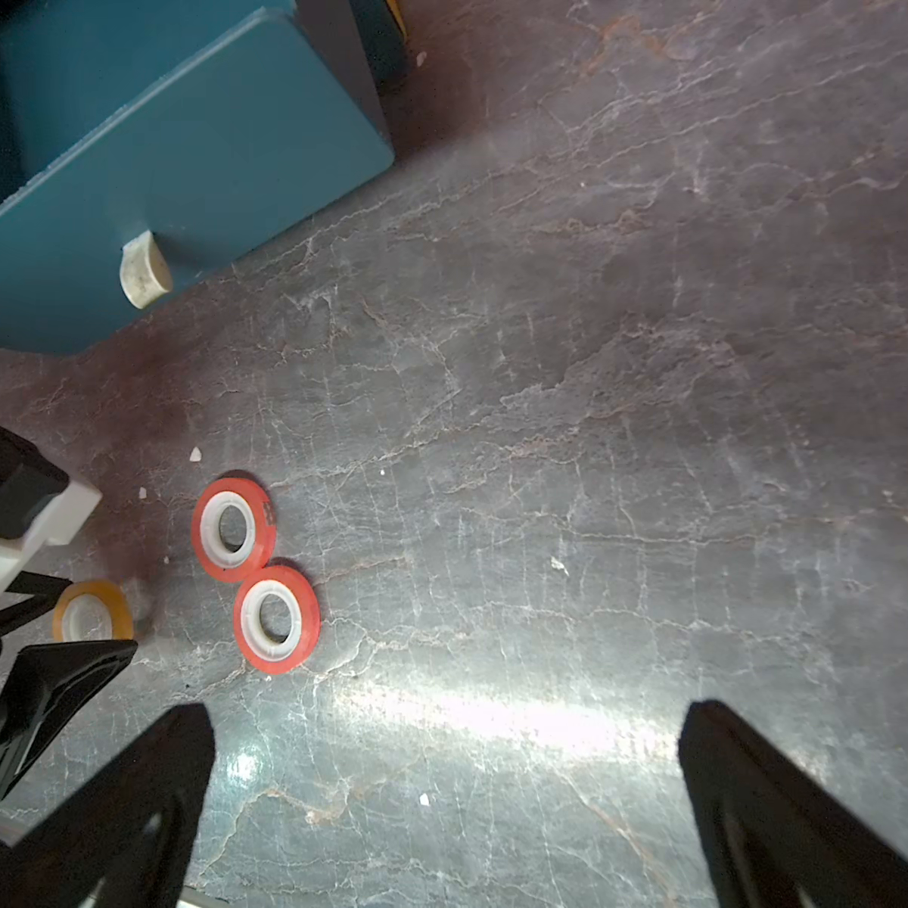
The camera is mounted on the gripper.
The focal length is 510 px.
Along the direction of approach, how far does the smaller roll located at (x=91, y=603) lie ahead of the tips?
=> 16.3 centimeters
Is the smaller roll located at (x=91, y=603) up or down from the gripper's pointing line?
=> down
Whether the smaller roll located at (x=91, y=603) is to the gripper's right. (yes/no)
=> no
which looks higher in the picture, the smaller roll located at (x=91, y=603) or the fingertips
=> the smaller roll located at (x=91, y=603)
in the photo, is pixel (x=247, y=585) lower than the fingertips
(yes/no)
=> no
